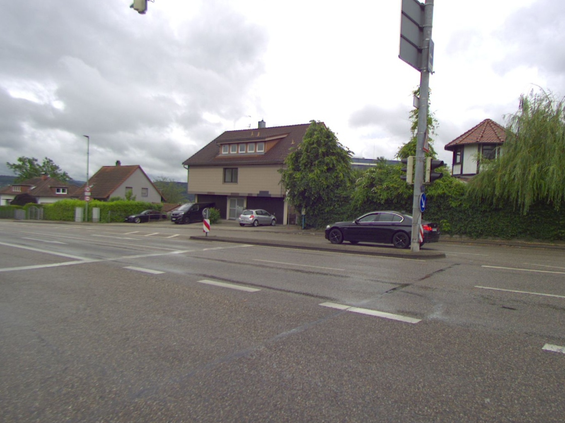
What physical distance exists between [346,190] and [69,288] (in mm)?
22890

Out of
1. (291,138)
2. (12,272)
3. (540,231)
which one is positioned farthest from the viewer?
(291,138)

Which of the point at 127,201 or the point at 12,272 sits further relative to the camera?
the point at 127,201

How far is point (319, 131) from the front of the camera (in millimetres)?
30242

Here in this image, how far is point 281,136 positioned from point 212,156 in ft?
25.9

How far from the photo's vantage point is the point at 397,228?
16012mm

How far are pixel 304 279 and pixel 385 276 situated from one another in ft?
5.78

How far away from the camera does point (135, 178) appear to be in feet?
175

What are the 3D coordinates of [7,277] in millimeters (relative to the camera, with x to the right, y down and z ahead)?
(-5774, 1332, 8762)

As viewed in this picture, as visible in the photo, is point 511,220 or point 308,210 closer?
point 511,220

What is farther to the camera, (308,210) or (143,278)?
(308,210)

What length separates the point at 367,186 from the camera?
86.7ft

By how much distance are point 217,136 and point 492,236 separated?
34.7 m

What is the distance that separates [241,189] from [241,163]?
8.06 feet

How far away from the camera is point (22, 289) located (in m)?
7.41

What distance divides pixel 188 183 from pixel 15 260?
34.8m

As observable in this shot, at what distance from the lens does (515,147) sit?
20878mm

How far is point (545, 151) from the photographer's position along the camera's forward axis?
65.0ft

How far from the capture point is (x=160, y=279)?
846 cm

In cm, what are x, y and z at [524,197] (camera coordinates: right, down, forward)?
(1171, -63, 1966)

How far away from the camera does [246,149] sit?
41562 mm

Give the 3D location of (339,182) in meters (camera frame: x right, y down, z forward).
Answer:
(4.01, -1.97, 29.07)

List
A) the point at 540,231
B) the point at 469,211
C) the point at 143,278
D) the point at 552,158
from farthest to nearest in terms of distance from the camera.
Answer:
the point at 469,211
the point at 540,231
the point at 552,158
the point at 143,278
